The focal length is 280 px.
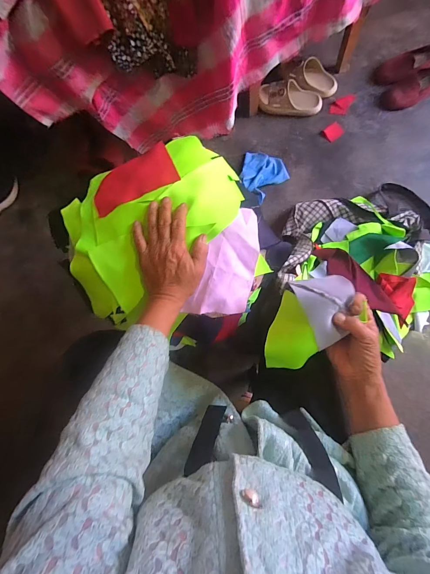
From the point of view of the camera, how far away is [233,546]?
0.676 feet

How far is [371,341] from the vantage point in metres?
0.364

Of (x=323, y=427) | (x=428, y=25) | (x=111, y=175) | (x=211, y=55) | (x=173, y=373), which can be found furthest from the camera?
(x=428, y=25)

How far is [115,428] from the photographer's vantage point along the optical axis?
28.7 centimetres

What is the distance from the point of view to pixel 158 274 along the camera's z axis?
40.5cm

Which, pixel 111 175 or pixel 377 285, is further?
pixel 377 285

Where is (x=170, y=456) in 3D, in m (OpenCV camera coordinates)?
(-0.063, 0.244, 0.398)

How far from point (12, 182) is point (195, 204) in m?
0.887

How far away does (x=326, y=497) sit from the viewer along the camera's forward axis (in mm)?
287

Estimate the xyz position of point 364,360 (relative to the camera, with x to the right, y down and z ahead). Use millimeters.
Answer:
(203, 100, 376)

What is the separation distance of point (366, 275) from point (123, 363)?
701mm

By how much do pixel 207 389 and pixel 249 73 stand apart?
75.2cm

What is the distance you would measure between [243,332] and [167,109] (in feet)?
2.083

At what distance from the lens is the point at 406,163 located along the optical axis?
2.932 feet

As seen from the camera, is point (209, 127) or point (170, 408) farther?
point (209, 127)

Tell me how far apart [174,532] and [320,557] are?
0.116 metres

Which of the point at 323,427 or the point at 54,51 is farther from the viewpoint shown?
the point at 54,51

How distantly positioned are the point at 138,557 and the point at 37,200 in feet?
3.442

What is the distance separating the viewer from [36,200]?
0.947 metres

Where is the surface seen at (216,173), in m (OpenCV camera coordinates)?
(0.002, -0.186, 0.453)

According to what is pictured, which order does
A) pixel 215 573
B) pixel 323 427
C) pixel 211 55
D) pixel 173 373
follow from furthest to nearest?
1. pixel 211 55
2. pixel 173 373
3. pixel 323 427
4. pixel 215 573

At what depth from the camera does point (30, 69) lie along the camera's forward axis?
21.83 inches

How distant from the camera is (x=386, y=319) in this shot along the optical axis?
745 millimetres
